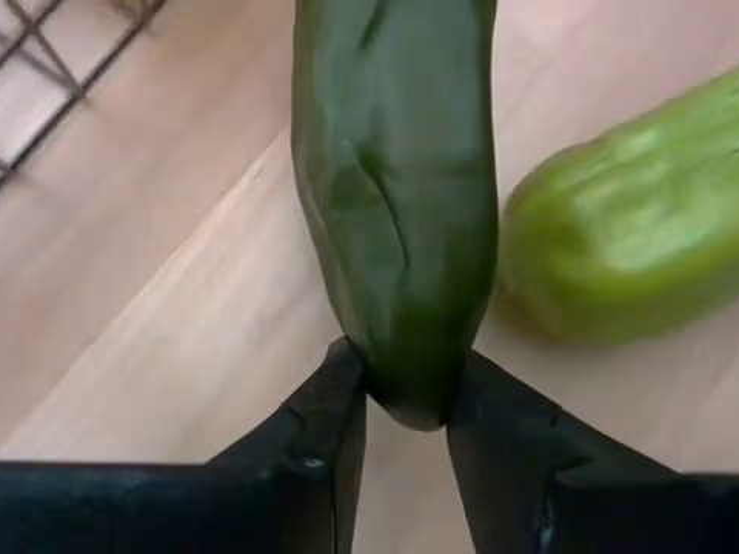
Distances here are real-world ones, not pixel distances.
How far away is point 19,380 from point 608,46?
20.1cm

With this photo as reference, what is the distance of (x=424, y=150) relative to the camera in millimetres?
73

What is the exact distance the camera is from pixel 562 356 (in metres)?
0.144

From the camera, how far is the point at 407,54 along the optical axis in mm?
72

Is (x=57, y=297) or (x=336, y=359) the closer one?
(x=336, y=359)

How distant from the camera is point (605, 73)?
0.531 ft

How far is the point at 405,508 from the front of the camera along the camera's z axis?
0.439 feet

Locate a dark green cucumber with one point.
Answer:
[396, 185]

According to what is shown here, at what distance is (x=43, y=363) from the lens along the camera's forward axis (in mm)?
128

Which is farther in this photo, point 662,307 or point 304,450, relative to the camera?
point 662,307

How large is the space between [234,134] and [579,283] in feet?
0.331

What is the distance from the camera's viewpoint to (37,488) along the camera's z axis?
0.033m

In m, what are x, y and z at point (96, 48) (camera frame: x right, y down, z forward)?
(-0.081, -0.067, 0.143)

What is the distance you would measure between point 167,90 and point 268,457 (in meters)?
0.124

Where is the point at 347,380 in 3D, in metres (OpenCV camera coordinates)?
(-0.004, 0.018, 0.085)

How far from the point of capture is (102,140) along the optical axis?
139 millimetres

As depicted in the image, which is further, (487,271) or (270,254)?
(270,254)

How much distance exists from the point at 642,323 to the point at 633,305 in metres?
0.015
